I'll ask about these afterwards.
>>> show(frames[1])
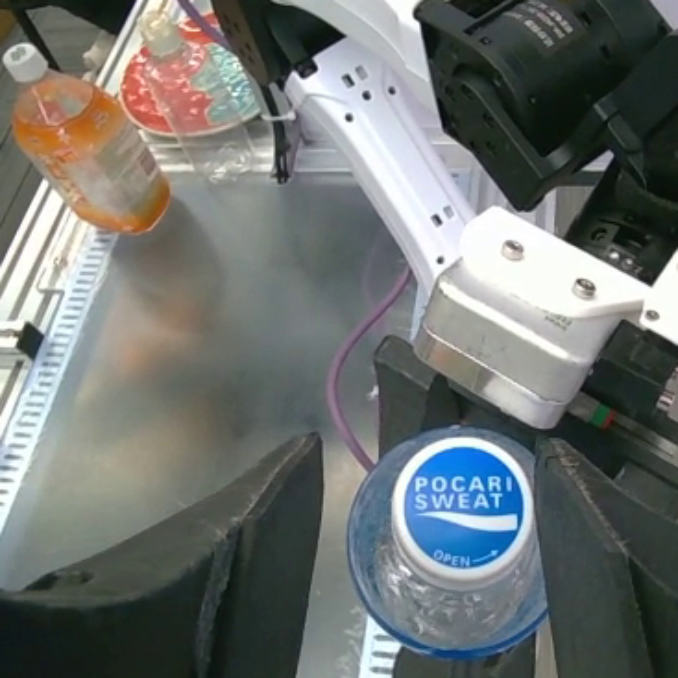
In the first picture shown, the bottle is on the left.
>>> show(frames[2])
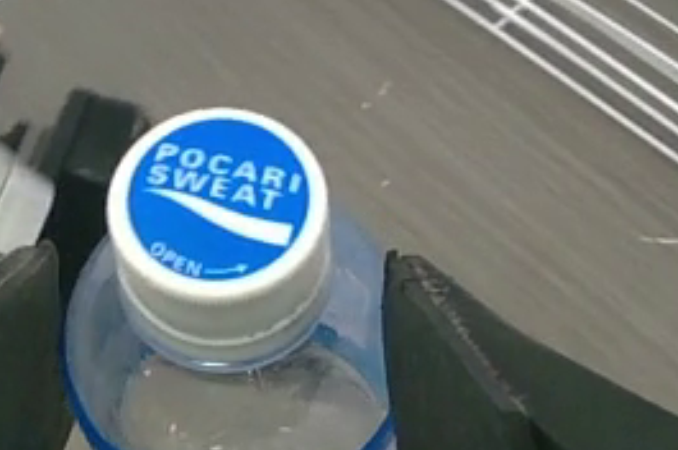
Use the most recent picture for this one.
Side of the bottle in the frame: left.
